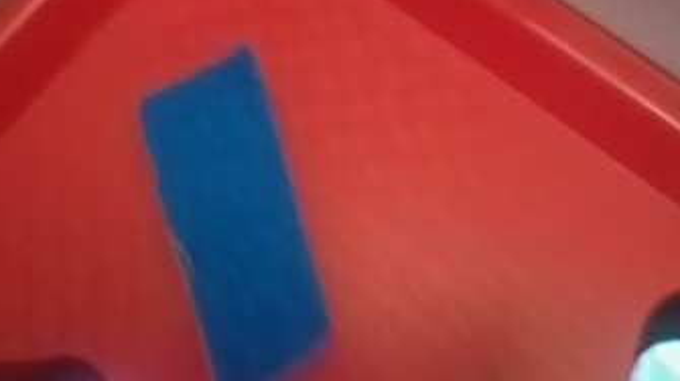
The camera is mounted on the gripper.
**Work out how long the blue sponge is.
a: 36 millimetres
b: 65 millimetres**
b

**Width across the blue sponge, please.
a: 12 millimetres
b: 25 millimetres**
b

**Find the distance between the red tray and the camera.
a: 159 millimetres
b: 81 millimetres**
a

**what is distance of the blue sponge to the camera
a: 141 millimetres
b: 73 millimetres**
a

